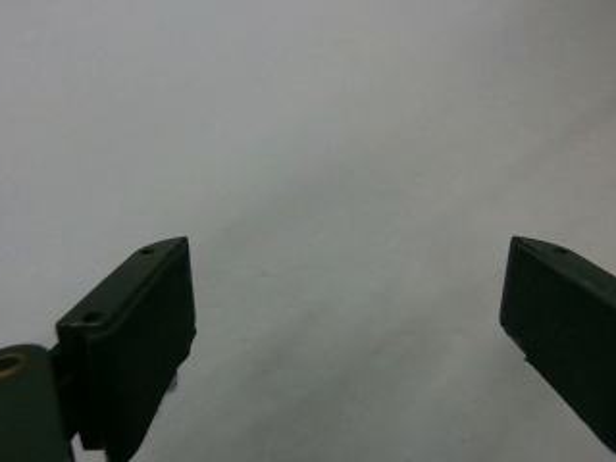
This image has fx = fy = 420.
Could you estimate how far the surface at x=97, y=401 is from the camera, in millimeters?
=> Somewhere near 64 millimeters.
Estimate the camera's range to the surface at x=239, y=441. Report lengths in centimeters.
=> It's about 11.7 centimeters away.
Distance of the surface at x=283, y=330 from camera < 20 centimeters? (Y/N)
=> Y.
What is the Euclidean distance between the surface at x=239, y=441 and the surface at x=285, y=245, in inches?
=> About 2.5 inches, straight-line.
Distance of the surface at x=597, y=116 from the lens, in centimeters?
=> I'd estimate 16.0 centimeters.
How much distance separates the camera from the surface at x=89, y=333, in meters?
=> 0.062 meters, roughly.
